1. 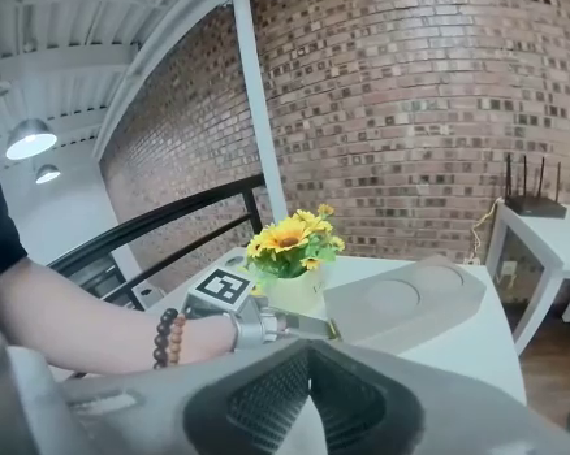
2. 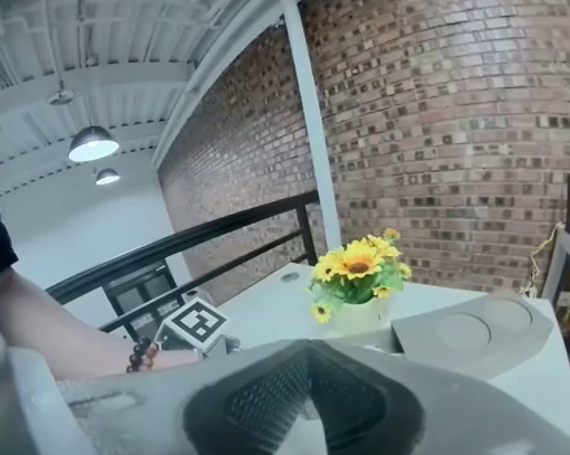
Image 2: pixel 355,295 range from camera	12.6 inches
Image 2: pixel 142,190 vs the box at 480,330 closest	the box at 480,330
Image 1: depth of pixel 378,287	10.9 inches
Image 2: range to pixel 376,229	43.6 inches
